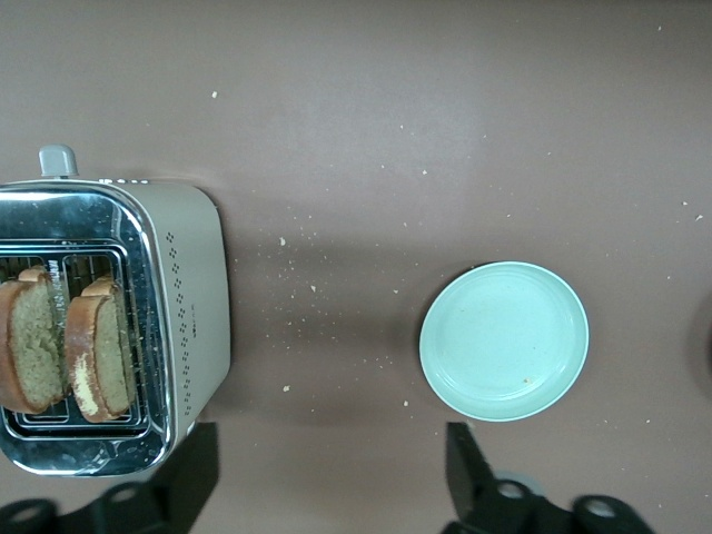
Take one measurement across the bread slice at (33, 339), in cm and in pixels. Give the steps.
True size ≈ 10.8 cm
Edges: (33, 267), (33, 413)
Size in pixels = 413 - 267 = 146 px
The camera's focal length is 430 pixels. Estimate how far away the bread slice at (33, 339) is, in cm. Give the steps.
Depth = focal length · true size / size in pixels = 430 · 10.8 / 146 = 31.8 cm
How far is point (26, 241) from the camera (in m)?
0.320
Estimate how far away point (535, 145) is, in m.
0.480
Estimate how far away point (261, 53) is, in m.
0.462
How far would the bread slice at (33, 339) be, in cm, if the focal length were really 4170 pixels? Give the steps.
Depth = focal length · true size / size in pixels = 4170 · 10.8 / 146 = 308.5 cm
